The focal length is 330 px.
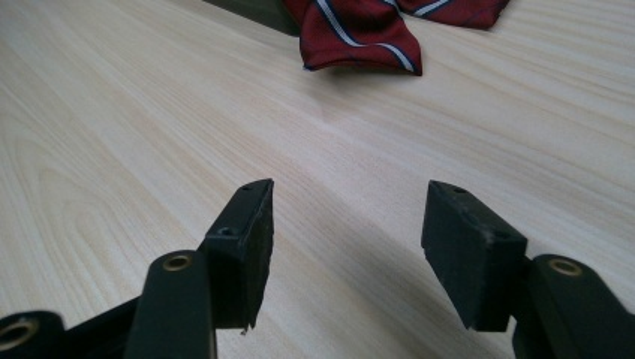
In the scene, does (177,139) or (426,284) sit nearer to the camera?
(426,284)

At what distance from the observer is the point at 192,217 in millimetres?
160

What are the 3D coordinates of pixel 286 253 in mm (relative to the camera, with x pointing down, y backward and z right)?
(32, -141, -13)

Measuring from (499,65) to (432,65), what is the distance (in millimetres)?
31

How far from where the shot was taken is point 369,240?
13.6cm

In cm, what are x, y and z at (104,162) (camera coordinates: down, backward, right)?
(-1.0, -19.1, -12.6)

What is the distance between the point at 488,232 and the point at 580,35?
0.150 meters

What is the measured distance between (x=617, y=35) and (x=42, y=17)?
1.359ft

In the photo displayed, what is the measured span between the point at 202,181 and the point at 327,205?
0.223 ft

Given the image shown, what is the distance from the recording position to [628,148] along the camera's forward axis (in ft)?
0.421

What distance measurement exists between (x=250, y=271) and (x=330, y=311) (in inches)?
2.57

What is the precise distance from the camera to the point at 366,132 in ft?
0.521

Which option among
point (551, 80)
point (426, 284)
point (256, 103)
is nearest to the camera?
point (426, 284)

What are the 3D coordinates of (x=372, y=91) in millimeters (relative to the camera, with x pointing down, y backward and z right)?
(-45, -168, 29)

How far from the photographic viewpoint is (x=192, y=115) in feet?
0.626

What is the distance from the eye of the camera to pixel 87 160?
7.65 inches

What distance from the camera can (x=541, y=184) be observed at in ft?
0.426

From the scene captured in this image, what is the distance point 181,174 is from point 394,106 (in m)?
0.116

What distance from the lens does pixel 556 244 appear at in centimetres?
11.9

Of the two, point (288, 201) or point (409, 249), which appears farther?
point (288, 201)

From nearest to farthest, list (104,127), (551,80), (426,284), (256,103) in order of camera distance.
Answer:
(426,284) < (551,80) < (256,103) < (104,127)

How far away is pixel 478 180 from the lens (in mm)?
136
